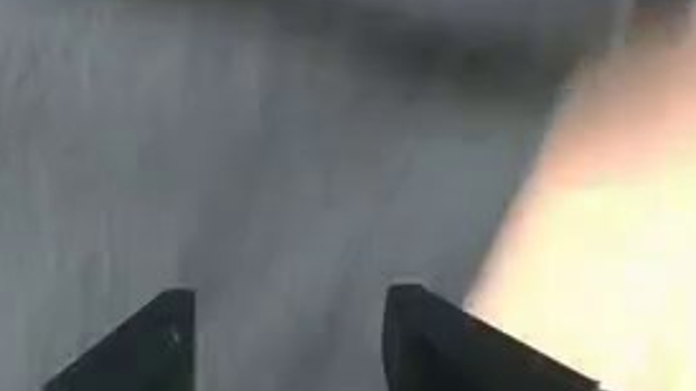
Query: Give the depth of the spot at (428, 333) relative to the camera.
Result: 9.2 centimetres
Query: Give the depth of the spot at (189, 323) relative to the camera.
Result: 9.2 centimetres
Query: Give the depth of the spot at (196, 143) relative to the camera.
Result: 14.7 centimetres
